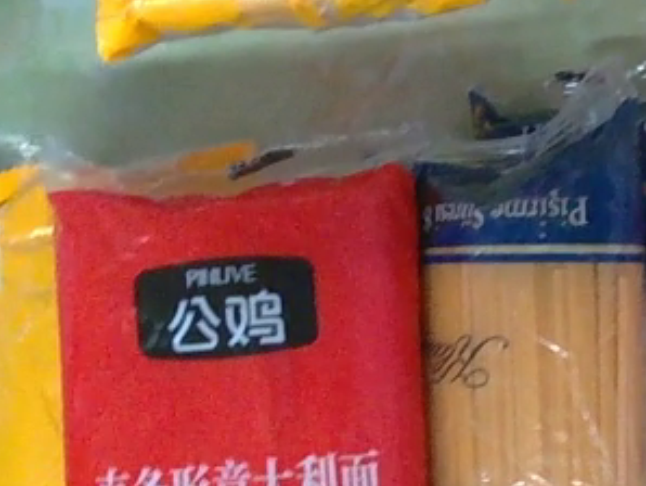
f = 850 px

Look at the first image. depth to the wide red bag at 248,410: 184 mm.
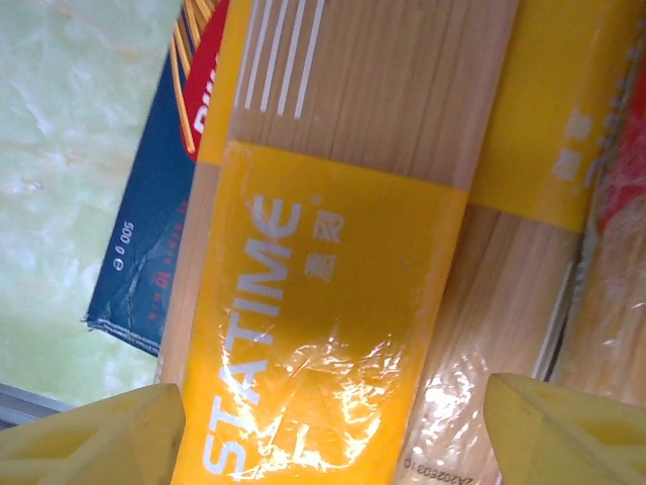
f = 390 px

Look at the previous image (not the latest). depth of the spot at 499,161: 197 mm.
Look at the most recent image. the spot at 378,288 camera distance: 127 mm.
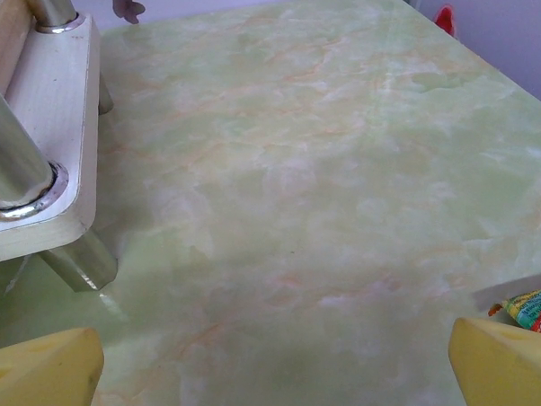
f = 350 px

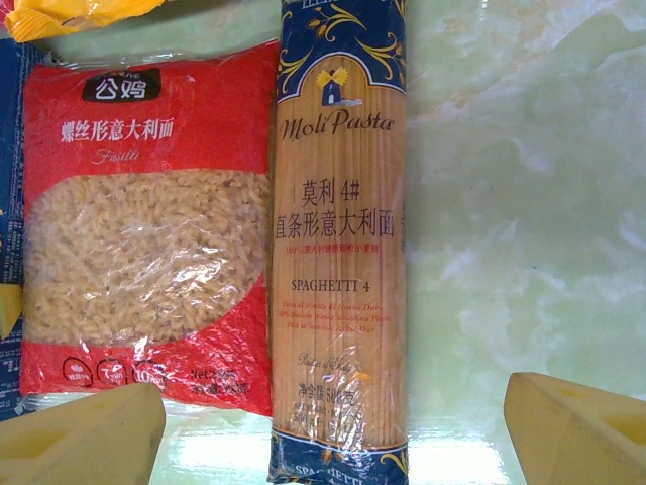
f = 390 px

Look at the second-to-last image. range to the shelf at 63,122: 160 mm.
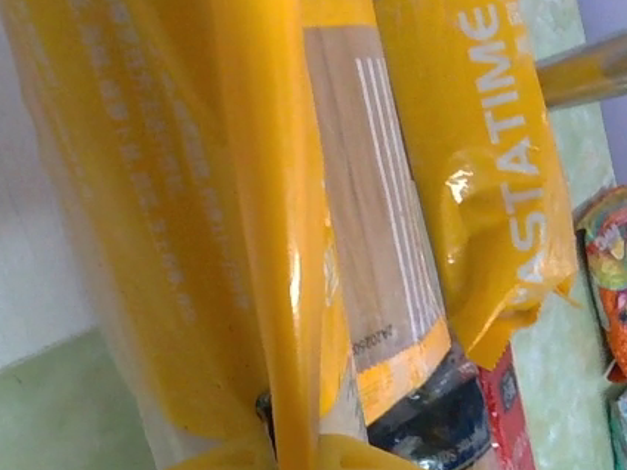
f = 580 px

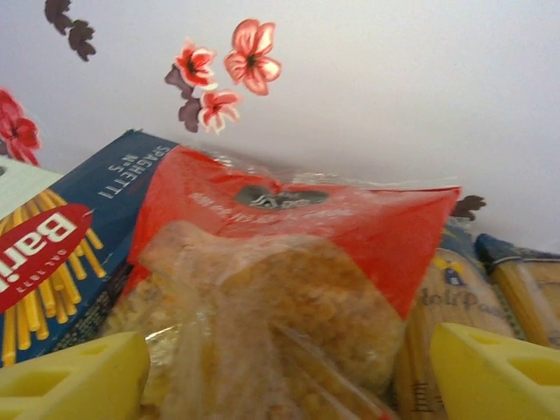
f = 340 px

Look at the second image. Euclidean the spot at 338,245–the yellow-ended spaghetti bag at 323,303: 19 mm.
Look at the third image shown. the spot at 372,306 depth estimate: 165 mm.
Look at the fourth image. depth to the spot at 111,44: 293 mm.
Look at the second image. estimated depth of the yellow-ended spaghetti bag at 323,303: 127 mm.
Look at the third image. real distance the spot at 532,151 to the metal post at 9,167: 283 mm.
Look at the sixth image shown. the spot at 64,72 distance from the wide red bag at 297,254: 411 mm.
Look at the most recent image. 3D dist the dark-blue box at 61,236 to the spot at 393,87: 294 mm.
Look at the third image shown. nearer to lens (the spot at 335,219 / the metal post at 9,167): The metal post at 9,167.
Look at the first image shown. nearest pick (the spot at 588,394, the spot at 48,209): The spot at 588,394.
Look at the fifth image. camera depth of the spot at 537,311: 266 mm.
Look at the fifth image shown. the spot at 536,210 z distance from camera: 238 mm.
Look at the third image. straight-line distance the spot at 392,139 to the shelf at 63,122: 197 mm.
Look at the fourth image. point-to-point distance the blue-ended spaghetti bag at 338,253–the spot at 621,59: 193 mm.
